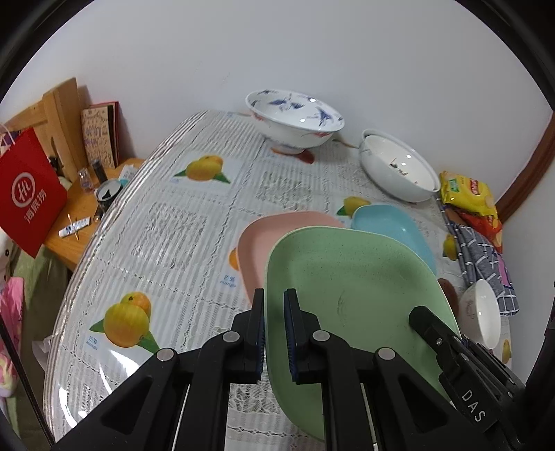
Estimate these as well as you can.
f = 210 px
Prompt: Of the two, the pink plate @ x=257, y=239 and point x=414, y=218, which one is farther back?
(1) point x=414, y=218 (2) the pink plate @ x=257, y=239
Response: 1

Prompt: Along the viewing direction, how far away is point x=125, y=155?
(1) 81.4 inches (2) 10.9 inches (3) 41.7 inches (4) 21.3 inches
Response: 4

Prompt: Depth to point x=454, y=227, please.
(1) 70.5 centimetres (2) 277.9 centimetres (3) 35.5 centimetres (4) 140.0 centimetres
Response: 3

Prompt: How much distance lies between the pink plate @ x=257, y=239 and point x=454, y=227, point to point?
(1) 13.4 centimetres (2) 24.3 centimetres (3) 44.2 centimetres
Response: 3

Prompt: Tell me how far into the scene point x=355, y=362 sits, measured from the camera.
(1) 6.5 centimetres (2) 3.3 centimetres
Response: 1

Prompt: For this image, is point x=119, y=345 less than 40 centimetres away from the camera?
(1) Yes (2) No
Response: 1

